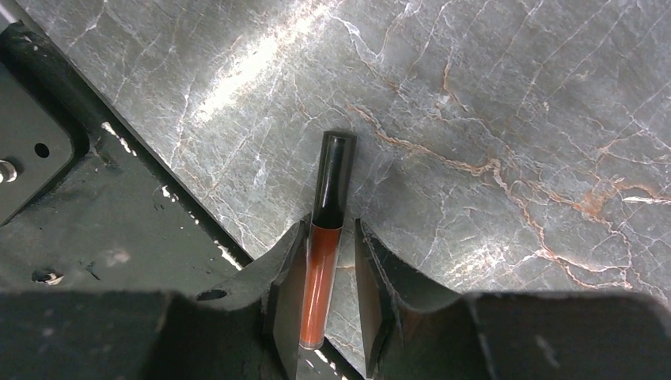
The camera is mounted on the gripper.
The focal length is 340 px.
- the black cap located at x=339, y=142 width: 0.013 m.
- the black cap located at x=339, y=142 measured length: 0.039 m.
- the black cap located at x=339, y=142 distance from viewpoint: 0.130 m.
